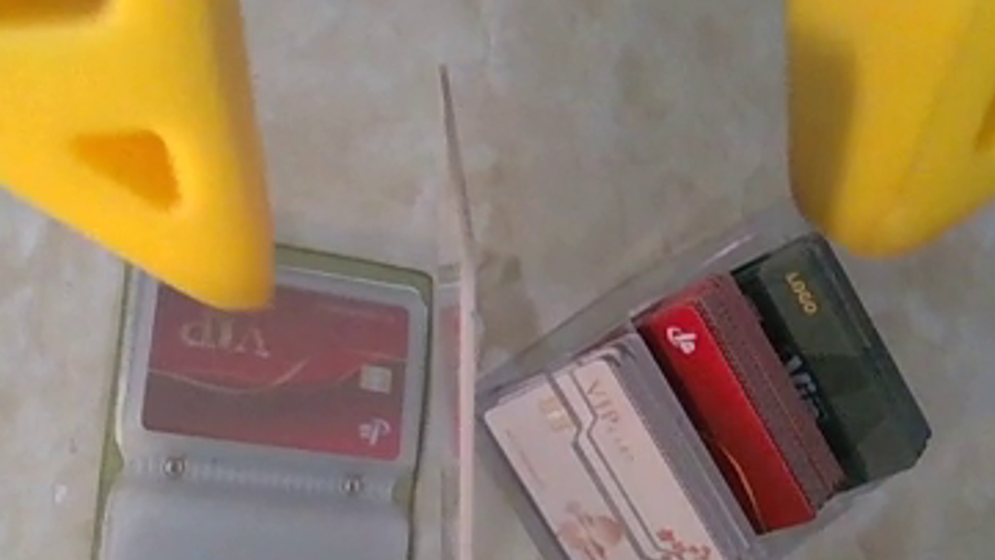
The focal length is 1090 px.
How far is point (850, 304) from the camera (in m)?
0.369
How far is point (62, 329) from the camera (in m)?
0.344
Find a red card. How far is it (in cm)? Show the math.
Position in the image: (307, 373)
Edges: (151, 349), (405, 382)
Apparent span = √((405 - 151)² + (382 - 349)²) = 256 px
Physical span ≈ 8.5 cm
Distance = focal length × physical span / apparent span = 1090 × 8.5 / 256 = 36.2 cm
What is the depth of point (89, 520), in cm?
34.1
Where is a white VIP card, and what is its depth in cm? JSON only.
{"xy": [596, 470], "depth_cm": 36.9}
